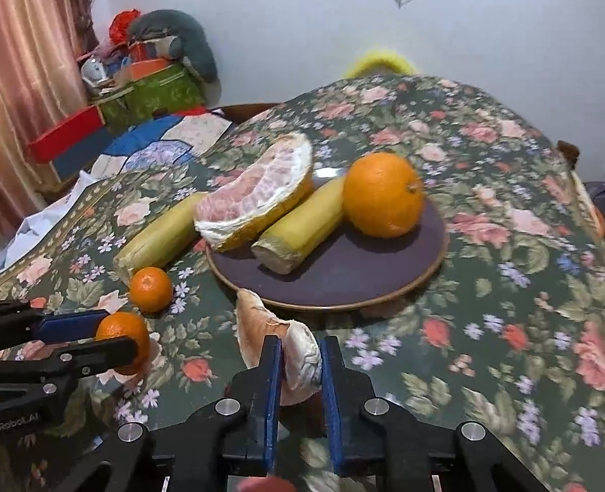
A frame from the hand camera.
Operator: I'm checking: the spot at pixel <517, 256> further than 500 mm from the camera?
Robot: no
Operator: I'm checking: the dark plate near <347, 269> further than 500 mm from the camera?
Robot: no
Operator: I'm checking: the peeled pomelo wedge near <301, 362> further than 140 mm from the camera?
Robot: no
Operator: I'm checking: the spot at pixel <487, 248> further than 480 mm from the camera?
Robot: no
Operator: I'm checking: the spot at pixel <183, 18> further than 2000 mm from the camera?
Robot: no
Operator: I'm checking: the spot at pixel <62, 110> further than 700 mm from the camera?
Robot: yes
